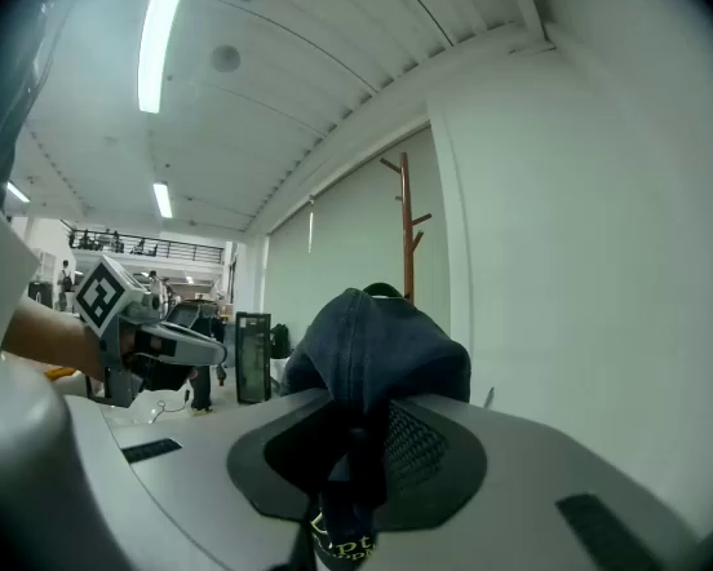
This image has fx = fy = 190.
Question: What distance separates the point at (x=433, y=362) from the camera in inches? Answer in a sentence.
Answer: The camera is 3.6 in from the point at (x=433, y=362).

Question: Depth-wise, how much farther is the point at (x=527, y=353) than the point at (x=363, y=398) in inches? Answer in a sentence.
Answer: The gap is 20.5 in.

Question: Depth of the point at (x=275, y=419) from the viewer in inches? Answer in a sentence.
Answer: That's 2.6 in.

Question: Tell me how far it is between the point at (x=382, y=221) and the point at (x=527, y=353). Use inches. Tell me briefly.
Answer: Somewhere around 49.6 in.

